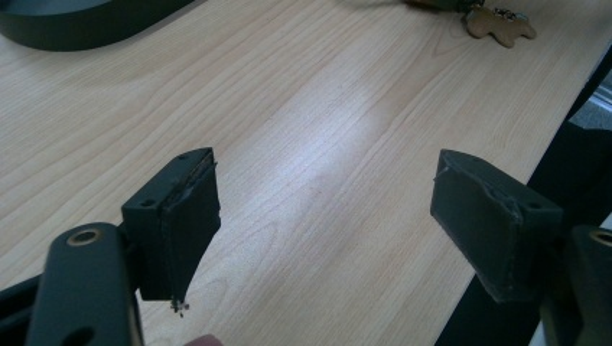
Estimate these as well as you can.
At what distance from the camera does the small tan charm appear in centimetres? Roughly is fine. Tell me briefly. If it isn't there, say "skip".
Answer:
It's about 26 centimetres away.
